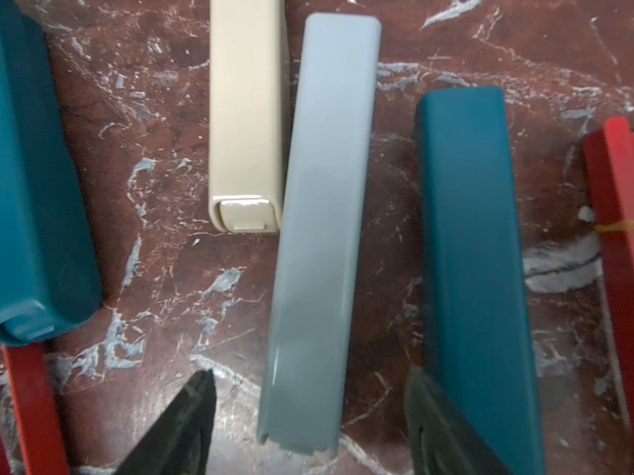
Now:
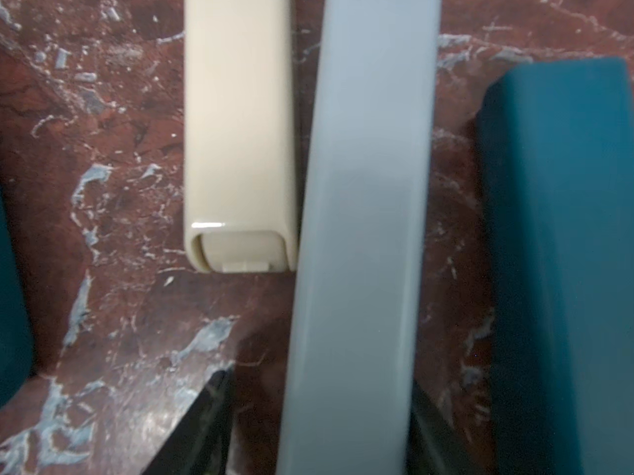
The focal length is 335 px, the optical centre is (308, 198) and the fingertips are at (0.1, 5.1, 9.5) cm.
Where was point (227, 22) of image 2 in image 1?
[238, 63]
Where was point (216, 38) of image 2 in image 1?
[230, 68]
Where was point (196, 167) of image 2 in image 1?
[216, 159]
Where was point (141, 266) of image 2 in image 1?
[176, 231]
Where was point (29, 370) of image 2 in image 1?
[99, 302]
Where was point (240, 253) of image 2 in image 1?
[246, 216]
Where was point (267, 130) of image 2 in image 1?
[264, 134]
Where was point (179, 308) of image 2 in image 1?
[203, 261]
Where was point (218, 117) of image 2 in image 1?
[231, 124]
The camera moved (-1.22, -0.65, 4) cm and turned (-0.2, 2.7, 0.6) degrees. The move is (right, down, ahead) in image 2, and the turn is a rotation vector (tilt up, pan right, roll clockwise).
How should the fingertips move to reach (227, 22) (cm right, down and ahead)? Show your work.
Match in image 1: (238, 63)
Lens distortion: small
With the camera's turn undone = (238, 63) rotated by (0.2, -2.7, -0.6) degrees = (220, 61)
Shift in y = 61 − 22 = 39 px
Pixels from centre = 61 − 198 = -137 px
Depth = (focal length × move down − pixels from centre × move ahead) ÷ shift = (335 × (-0.65) − (-137) × 4) ÷ 39 = (-217.75 − (-548)) ÷ 39 = 330.25 ÷ 39 = 8.5 cm
Right of the camera ≈ -2.0 cm
Down from the camera ≈ -4.2 cm
From the fingertips = (right, down, depth) − fingertips = (-2.0, -4.2, 8.5) − (0.1, 5.1, 9.5) = (-2.1, -9.3, -1.0) cm
Between the fingers? no
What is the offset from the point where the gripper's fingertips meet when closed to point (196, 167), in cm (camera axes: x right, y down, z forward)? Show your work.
Match in image 1: (216, 159)
Lens distortion: small
With the camera's turn undone = (216, 159) rotated by (0.2, -2.7, -0.6) degrees = (198, 158)
Shift in y = 158 − 167 = -9 px, too small to triangulate
Depth ≈ 7.9 cm
Right of the camera = (x − centre x) × depth ÷ focal length = (196 − 308) × 7.9 ÷ 335 = -2.6 cm
Down from the camera = (y − centre y) × depth ÷ focal length = (167 − 198) × 7.9 ÷ 335 = -0.7 cm
From the fingertips = (right, down, depth) − fingertips = (-2.6, -0.7, 7.9) − (0.1, 5.1, 9.5) = (-2.7, -5.8, -1.6) cm
Between the fingers? no
